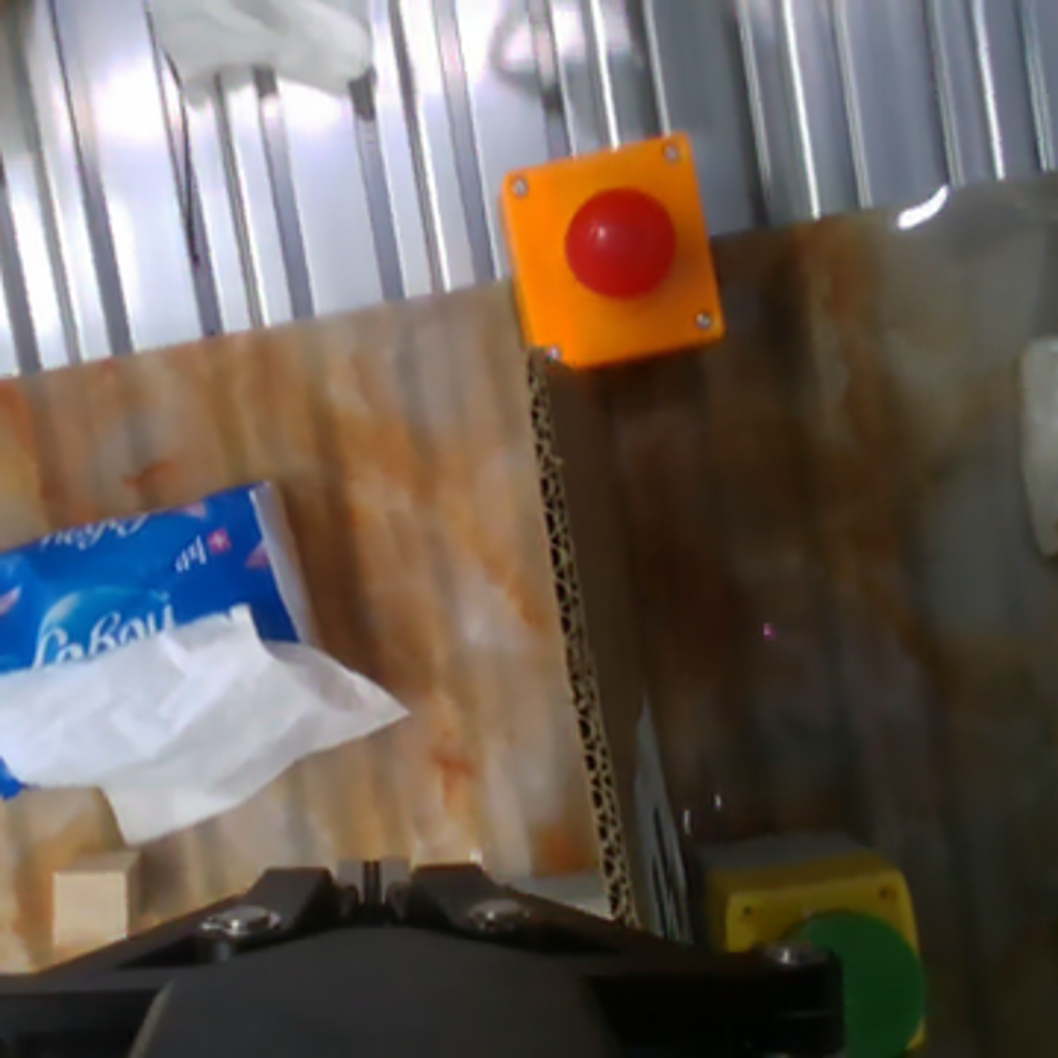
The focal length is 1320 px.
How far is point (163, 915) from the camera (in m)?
0.578
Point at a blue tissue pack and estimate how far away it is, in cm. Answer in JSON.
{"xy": [110, 583], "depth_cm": 52.6}
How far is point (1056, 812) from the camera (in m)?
0.576
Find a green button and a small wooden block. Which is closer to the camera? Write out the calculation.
Green button: at (889, 985), depth ≈ 49.1 cm
Small wooden block: at (98, 886), depth ≈ 54.6 cm
Comparison: 49.1 < 54.6
Answer: green button
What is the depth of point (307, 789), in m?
0.577
